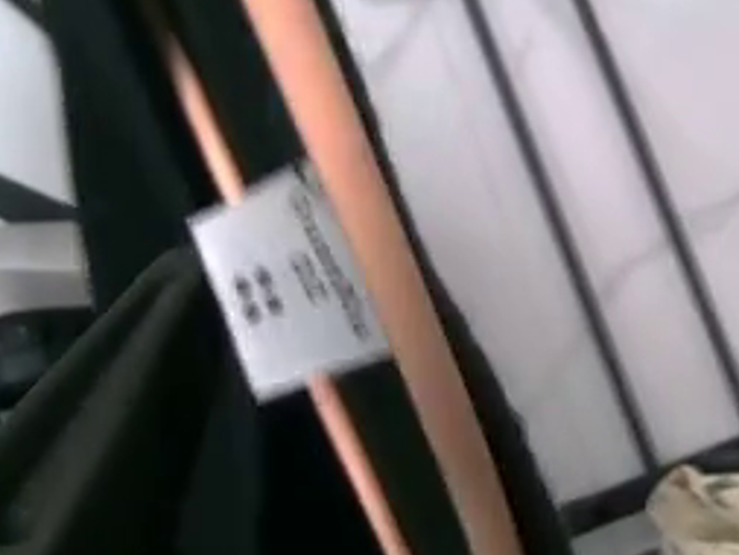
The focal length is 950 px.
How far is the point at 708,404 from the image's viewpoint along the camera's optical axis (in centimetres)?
111.6

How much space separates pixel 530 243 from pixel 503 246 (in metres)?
0.033

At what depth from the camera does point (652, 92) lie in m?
1.193

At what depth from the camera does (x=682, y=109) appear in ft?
3.907

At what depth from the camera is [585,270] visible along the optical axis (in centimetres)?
114.0

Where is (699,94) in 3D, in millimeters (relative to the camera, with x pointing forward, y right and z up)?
(1197, 434, 241)

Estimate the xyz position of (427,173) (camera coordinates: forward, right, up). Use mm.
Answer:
(1149, 74, 125)

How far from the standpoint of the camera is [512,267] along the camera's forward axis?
1.134 metres

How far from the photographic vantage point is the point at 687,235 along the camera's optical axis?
3.794 ft

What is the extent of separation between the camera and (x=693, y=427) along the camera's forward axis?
1.109 meters

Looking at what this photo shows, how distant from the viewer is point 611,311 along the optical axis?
113.1 centimetres

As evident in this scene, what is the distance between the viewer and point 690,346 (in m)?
1.129

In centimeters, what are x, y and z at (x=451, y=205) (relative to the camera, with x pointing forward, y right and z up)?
(114.5, 10.1, 8.6)
